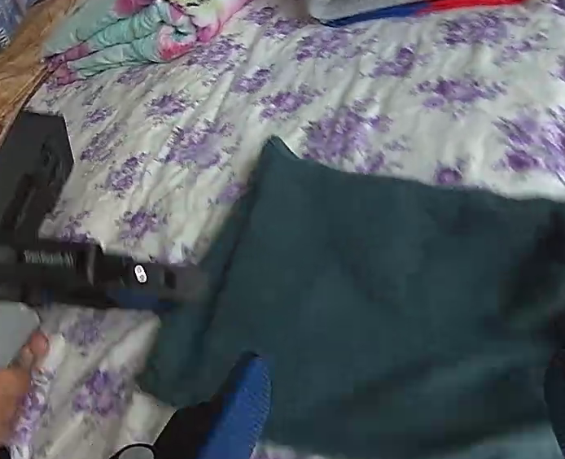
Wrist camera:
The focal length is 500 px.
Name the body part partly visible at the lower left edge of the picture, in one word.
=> Hand
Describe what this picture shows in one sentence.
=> A dark green piece of fabric lies on a white sheet with purple flowers, with a black gripper device at the left, blue-and-black gripper fingers at the bottom, and other folded fabrics at the top.
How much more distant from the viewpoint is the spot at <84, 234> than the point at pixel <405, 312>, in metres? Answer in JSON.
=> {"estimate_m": 0.207}
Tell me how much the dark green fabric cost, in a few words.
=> Can't tell from the photo.
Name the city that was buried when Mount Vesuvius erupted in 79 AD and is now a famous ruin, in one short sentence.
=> The city was Pompeii.
